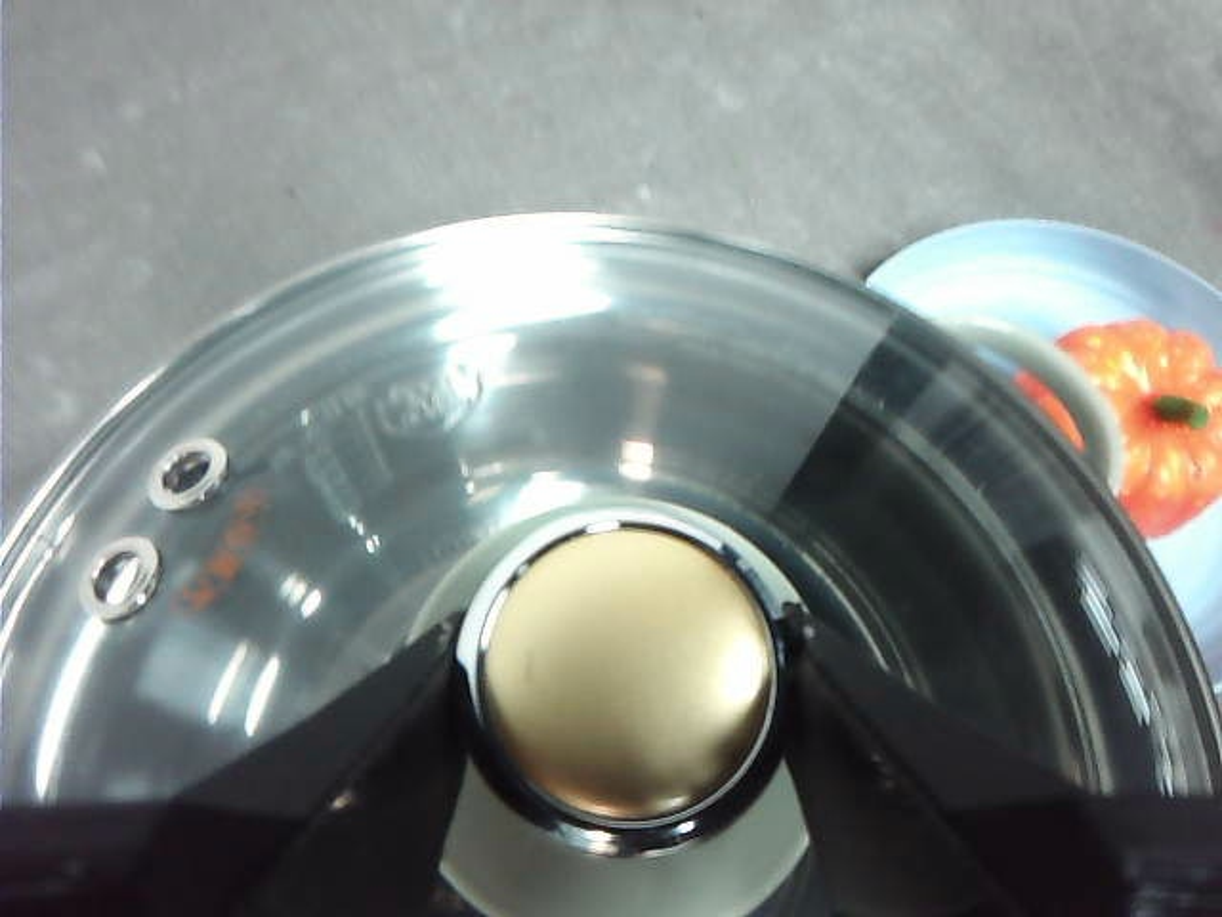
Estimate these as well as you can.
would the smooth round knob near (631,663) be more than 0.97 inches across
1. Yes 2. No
1. Yes

